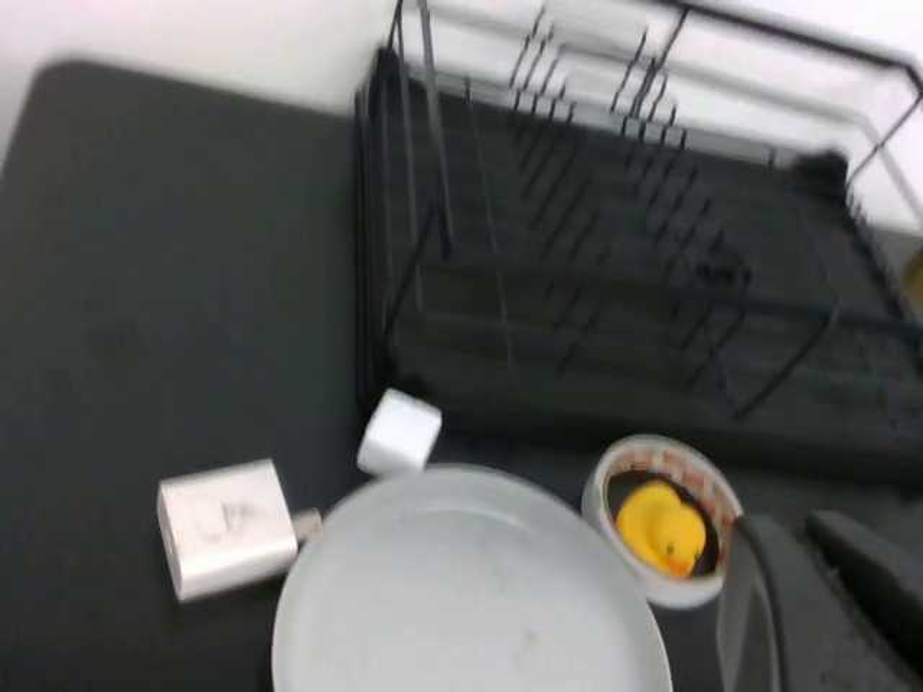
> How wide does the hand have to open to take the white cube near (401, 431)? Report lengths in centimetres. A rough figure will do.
approximately 4 centimeters
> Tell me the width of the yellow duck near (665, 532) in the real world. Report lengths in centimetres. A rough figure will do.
approximately 5 centimeters
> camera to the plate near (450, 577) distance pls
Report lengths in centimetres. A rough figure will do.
approximately 44 centimeters
